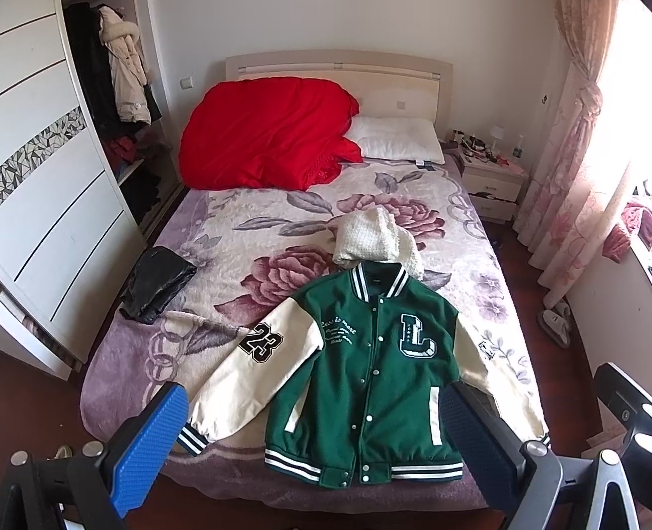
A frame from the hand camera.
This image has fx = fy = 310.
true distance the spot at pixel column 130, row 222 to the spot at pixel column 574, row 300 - 2.45 m
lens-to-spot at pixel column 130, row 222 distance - 1.47 m
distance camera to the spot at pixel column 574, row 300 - 1.22 m
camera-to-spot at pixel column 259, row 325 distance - 0.77 m
